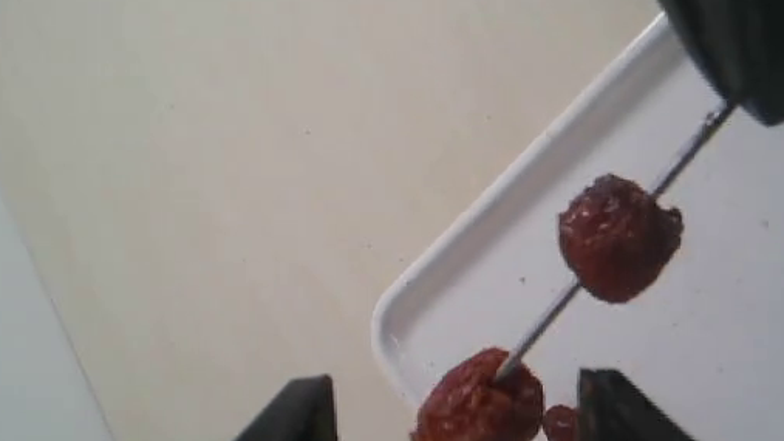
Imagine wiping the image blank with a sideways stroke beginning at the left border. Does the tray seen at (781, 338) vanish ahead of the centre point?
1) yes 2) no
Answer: 2
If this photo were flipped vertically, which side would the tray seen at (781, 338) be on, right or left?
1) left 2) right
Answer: 2
